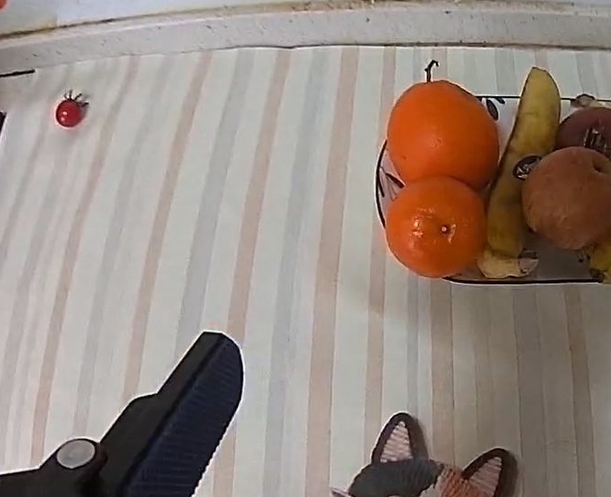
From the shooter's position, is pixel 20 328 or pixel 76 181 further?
pixel 76 181

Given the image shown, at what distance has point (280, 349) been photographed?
391mm

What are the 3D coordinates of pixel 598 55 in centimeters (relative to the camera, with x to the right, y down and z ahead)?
(27.0, -17.9, 44.5)

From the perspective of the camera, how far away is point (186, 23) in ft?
1.62

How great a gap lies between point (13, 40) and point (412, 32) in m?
0.44

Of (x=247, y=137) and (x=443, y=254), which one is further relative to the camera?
(x=247, y=137)

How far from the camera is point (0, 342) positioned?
1.420ft

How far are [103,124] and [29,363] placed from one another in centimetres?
23.1

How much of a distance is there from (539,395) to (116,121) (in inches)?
17.05

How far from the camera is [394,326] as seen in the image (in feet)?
1.25

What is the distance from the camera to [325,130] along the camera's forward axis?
1.509ft

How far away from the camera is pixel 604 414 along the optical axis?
0.33 metres

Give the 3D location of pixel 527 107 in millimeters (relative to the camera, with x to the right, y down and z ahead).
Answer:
(162, -103, 376)

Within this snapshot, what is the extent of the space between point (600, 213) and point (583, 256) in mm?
42

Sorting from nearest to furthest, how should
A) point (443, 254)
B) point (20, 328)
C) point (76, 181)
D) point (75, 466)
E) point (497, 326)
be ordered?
1. point (75, 466)
2. point (443, 254)
3. point (497, 326)
4. point (20, 328)
5. point (76, 181)

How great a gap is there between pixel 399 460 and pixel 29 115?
0.48 m

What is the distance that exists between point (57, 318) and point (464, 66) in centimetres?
41.5

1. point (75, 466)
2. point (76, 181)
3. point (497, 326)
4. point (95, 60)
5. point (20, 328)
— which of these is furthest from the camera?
point (95, 60)

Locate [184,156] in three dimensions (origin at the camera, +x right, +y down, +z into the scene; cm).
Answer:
(-10.7, -7.6, 47.3)

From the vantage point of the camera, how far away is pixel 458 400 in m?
0.35

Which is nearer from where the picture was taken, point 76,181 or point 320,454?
point 320,454

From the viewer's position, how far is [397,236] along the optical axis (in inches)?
13.27

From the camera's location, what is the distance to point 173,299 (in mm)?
421
